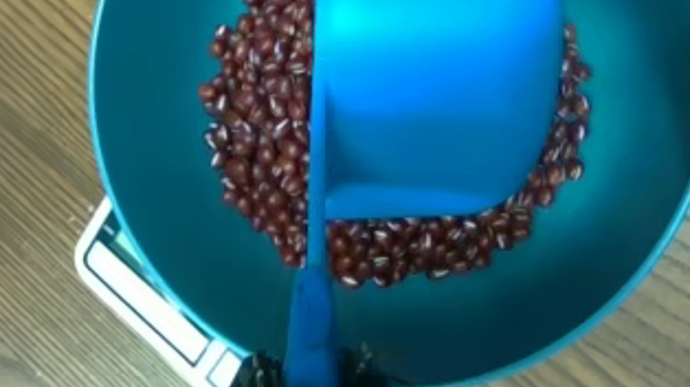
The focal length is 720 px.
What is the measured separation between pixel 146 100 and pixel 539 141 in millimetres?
131

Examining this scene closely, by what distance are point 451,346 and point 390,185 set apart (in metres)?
0.078

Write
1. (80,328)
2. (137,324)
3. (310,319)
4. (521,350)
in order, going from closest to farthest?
(310,319)
(521,350)
(137,324)
(80,328)

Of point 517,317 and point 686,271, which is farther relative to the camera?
point 686,271

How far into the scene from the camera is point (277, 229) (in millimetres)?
240

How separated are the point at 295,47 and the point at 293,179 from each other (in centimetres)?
4.3

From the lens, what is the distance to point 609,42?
21.8cm

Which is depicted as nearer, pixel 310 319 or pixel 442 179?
pixel 310 319

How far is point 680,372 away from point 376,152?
0.613 feet

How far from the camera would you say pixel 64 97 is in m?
0.322

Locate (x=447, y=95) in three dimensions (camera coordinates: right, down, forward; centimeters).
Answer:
(1.9, -1.8, 13.0)

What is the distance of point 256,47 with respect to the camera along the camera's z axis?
0.237 meters

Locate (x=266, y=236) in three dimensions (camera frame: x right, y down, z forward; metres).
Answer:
(-0.027, 0.014, 0.245)

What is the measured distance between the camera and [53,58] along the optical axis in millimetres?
323

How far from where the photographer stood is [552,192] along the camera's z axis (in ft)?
0.755

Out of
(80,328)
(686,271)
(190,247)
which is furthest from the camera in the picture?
(80,328)

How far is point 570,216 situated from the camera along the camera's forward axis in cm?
22.3

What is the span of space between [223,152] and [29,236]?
0.139 meters

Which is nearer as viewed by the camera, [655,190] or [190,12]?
[655,190]

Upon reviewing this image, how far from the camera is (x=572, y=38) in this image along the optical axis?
229 millimetres

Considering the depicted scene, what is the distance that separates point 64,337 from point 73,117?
3.93 inches

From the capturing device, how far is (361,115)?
0.131 m

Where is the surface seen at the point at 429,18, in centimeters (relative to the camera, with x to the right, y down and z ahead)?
(1.5, -3.1, 12.6)
